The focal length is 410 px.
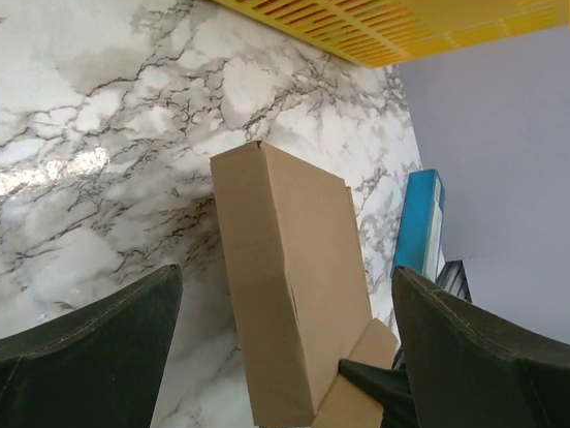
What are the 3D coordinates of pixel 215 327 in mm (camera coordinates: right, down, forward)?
(-46, 75, 267)

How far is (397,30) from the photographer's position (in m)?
0.376

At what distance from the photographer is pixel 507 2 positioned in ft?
1.055

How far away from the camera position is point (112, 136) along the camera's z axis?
8.96 inches

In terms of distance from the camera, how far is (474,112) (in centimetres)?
62.5

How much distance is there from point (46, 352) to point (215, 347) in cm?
20.0

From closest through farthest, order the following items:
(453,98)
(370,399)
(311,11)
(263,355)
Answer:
(263,355) → (370,399) → (311,11) → (453,98)

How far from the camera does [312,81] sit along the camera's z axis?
41.0 centimetres

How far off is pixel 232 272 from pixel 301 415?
73mm

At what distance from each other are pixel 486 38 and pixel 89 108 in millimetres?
389

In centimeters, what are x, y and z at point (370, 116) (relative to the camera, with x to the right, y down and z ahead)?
(10.9, -12.4, 51.4)

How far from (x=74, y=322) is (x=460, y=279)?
74.2 cm

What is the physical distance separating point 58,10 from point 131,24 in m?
0.043

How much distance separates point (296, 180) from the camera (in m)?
0.234

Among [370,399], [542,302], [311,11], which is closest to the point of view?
[370,399]

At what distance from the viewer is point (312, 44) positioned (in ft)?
1.378

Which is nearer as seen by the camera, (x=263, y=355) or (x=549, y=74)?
(x=263, y=355)

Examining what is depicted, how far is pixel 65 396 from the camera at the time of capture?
0.260 ft

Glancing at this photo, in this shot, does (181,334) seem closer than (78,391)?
No

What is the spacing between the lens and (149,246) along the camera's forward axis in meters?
0.237

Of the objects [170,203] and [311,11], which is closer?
[170,203]

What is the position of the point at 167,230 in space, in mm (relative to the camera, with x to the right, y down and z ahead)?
(-71, 10, 249)

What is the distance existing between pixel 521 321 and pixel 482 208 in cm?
23.2
